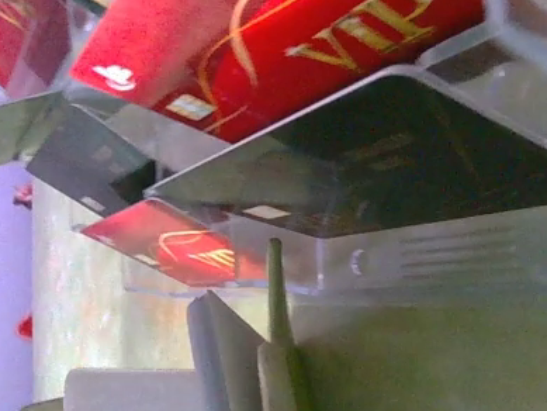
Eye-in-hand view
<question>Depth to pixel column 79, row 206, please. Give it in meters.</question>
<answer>0.445 m</answer>
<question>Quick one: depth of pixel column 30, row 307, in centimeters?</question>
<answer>70.0 cm</answer>
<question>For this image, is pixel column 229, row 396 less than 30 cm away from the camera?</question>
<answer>Yes</answer>
